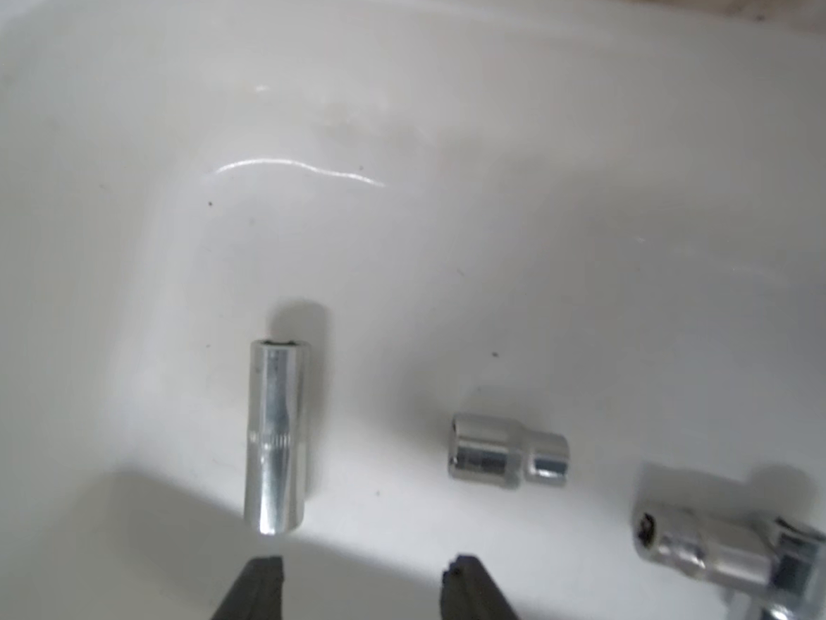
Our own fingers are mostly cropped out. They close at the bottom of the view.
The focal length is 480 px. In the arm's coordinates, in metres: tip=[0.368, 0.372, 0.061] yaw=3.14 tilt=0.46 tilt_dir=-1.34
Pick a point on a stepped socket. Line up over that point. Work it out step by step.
Stepped socket: pixel (509, 451)
Spot straight below the gripper: (368, 504)
Gap right in the image: about 0.037 m
Gap up in the image: about 0.020 m
Image right, in the arm's axes = (cos(yaw), sin(yaw)) = (cos(3.14), sin(3.14)) = (-1.000, 0.002)
Image up, in the arm's axes = (-sin(yaw), cos(yaw)) = (-0.002, -1.000)
Move = gap right * image right + gap up * image up = 0.037 * (-1.000, 0.002) + 0.020 * (-0.002, -1.000) = (-0.037, -0.020) m
Goal = tip + move = (0.368, 0.372) + (-0.037, -0.020) = (0.331, 0.352) m
Length of the move = sqrt((-0.037)^2 + (-0.020)^2) = 0.042 m
Already lined up (within 0.02 m)? 0.042 >= 0.02, so no
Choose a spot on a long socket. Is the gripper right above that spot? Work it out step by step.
Long socket: pixel (277, 434)
Spot straight below the gripper: (368, 504)
Gap right in the image: about -0.026 m
Gap up in the image: about 0.020 m
Image right, in the arm's axes = (cos(yaw), sin(yaw)) = (cos(3.14), sin(3.14)) = (-1.000, 0.002)
Image up, in the arm's axes = (-sin(yaw), cos(yaw)) = (-0.002, -1.000)
Move = gap right * image right + gap up * image up = -0.026 * (-1.000, 0.002) + 0.020 * (-0.002, -1.000) = (0.026, -0.020) m
Goal = tip + move = (0.368, 0.372) + (0.026, -0.020) = (0.394, 0.352) m
Length of the move = sqrt(0.026^2 + (-0.020)^2) = 0.033 m
Lined up (within 0.02 m)? 0.033 >= 0.02, so no
